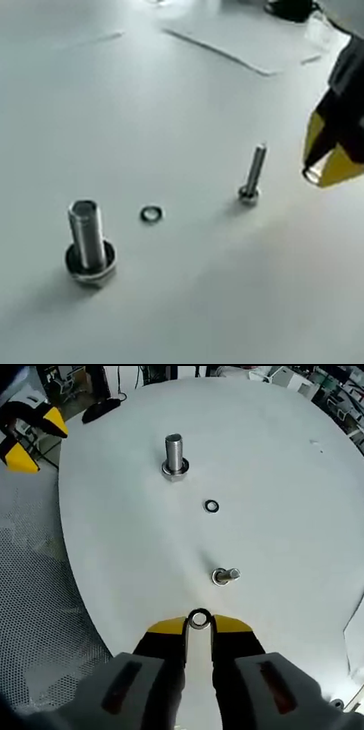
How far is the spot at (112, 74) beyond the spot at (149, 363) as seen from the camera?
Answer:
29.0 centimeters.
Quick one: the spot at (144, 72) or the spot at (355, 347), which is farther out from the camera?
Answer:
The spot at (144, 72).
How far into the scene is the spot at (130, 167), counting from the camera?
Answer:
36.3 centimeters.
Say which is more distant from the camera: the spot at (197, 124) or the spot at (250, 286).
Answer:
The spot at (197, 124).
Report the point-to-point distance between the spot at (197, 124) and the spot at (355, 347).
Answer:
28.7 centimeters.
